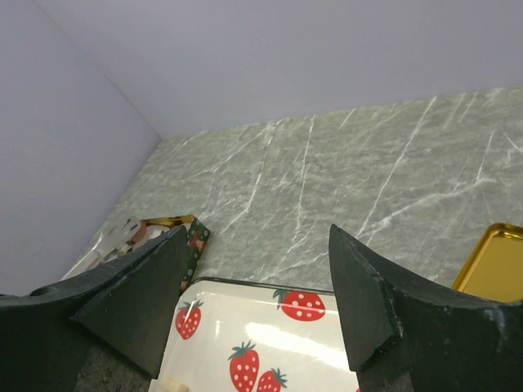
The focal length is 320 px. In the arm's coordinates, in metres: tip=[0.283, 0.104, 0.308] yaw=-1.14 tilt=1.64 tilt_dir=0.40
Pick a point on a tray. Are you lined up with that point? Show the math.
Tray: at (242, 336)
Where the gripper would land if lowered straight down: (396, 385)
Offset right in the picture ≈ -0.194 m
Offset up in the picture ≈ 0.081 m
Picture right, in the arm's axes = (cos(yaw), sin(yaw)) = (cos(-1.14), sin(-1.14)) = (0.418, -0.909)
Picture up, in the arm's axes = (-sin(yaw), cos(yaw)) = (0.909, 0.418)
Move = offset right × picture right + offset up × picture up = -0.194 × (0.418, -0.909) + 0.081 × (0.909, 0.418) = (-0.007, 0.210) m
New position = tip + move = (0.283, 0.104) + (-0.007, 0.210) = (0.276, 0.314) m
Length of the move = √((-0.007)² + 0.210²) = 0.210 m
Lined up (within 0.02 m)? 0.210 ≥ 0.02, so no
